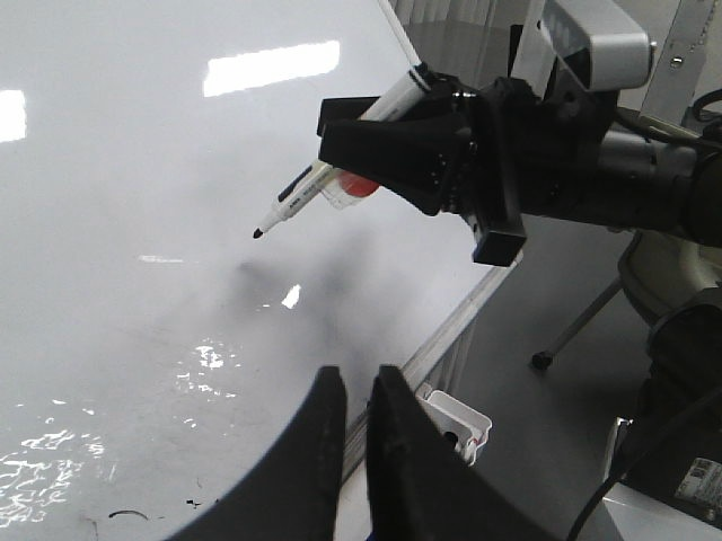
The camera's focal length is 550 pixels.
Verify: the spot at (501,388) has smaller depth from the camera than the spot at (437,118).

nope

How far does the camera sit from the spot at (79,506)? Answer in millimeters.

It's about 237 mm away.

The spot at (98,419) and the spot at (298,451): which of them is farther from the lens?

The spot at (98,419) is further.

